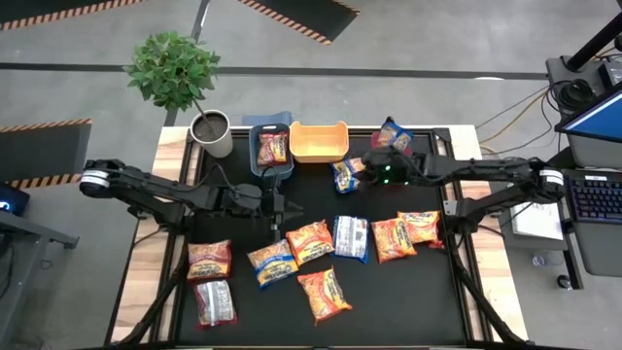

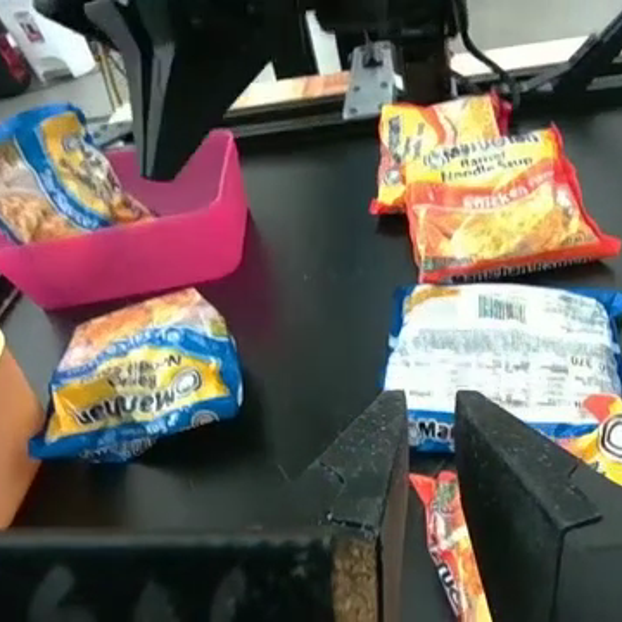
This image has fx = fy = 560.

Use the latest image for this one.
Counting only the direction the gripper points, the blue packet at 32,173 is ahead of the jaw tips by 33.9 centimeters.
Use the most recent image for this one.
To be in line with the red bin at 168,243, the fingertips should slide 16.4 centimeters left.
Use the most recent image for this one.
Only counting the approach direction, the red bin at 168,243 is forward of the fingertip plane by 30.1 centimeters.
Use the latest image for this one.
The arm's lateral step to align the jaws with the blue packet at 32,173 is 27.8 centimeters left.
